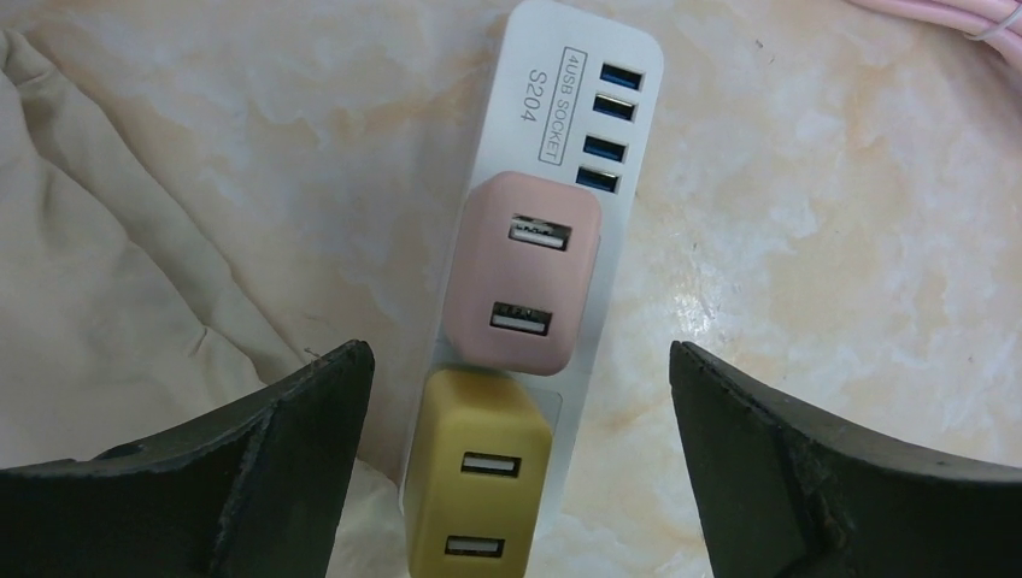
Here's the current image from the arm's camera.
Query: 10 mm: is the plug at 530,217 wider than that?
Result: yep
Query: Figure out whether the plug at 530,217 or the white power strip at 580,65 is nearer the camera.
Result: The plug, by the look of it.
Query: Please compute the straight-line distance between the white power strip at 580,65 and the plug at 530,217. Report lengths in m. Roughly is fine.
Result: Roughly 0.07 m in a straight line.
